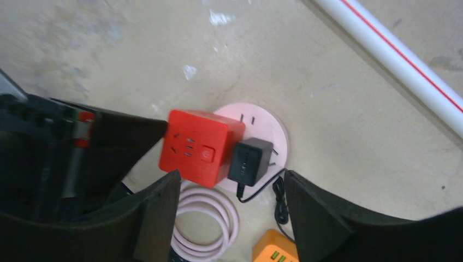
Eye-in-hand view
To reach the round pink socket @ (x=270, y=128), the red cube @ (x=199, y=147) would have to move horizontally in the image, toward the right.
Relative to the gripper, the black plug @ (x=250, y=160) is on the right.
